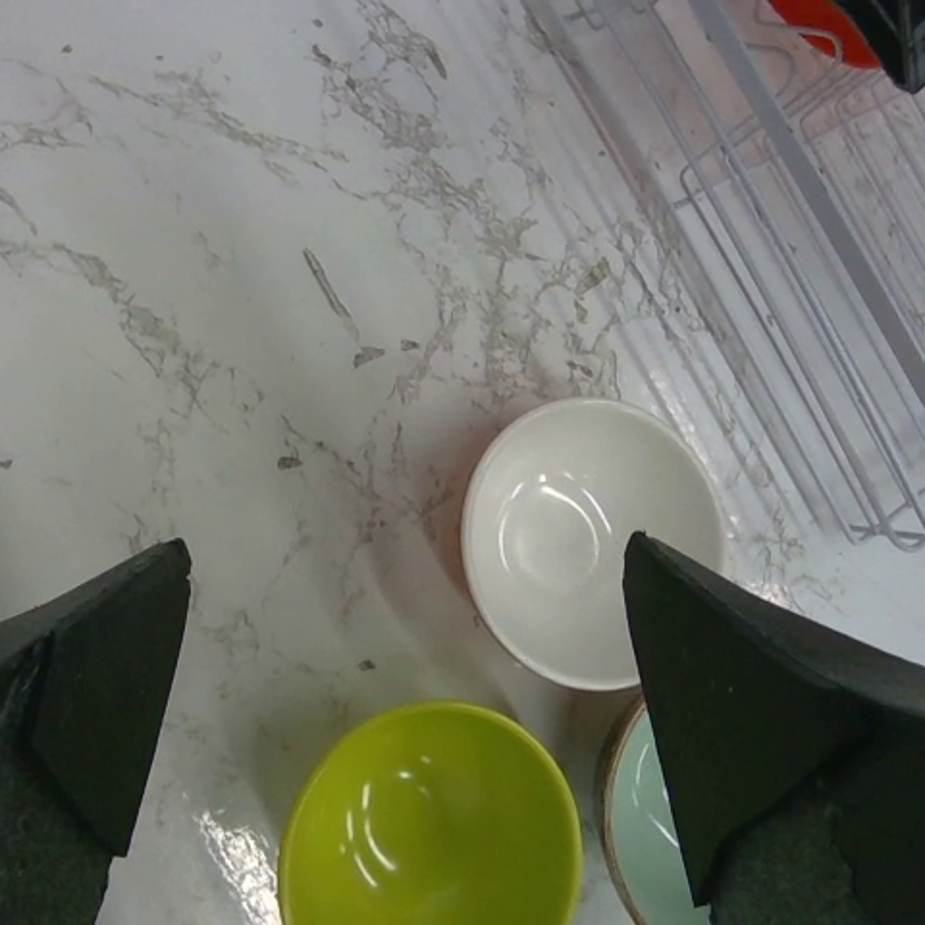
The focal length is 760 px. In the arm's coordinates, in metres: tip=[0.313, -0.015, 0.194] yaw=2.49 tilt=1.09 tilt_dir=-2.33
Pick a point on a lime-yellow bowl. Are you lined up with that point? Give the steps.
Lime-yellow bowl: at (430, 839)
Where the gripper would land if lowered straight down: (319, 591)
Offset right in the picture ~ 0.045 m
Offset up in the picture ~ -0.099 m
Picture right, in the arm's axes = (cos(yaw), sin(yaw)) = (cos(2.49), sin(2.49)) = (-0.795, 0.606)
Picture up, in the arm's axes = (-sin(yaw), cos(yaw)) = (-0.606, -0.795)
Move = offset right * picture right + offset up * picture up = 0.045 * (-0.795, 0.606) + (-0.099) * (-0.606, -0.795) = (0.024, 0.106) m
New position = tip + move = (0.313, -0.015) + (0.024, 0.106) = (0.337, 0.091) m
Distance to move = sqrt(0.024**2 + 0.106**2) = 0.109 m
Lined up (within 0.02 m)? 0.109 >= 0.02, so no
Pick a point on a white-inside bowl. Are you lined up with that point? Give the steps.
White-inside bowl: at (592, 542)
Where the gripper would land if lowered straight down: (319, 591)
Offset right in the picture ~ 0.123 m
Offset up in the picture ~ 0.022 m
Picture right, in the arm's axes = (cos(yaw), sin(yaw)) = (cos(2.49), sin(2.49)) = (-0.795, 0.606)
Picture up, in the arm's axes = (-sin(yaw), cos(yaw)) = (-0.606, -0.795)
Move = offset right * picture right + offset up * picture up = 0.123 * (-0.795, 0.606) + 0.022 * (-0.606, -0.795) = (-0.111, 0.057) m
New position = tip + move = (0.313, -0.015) + (-0.111, 0.057) = (0.202, 0.042) m
Distance to move = sqrt((-0.111)**2 + 0.057**2) = 0.125 m
Lined up (within 0.02 m)? 0.125 >= 0.02, so no
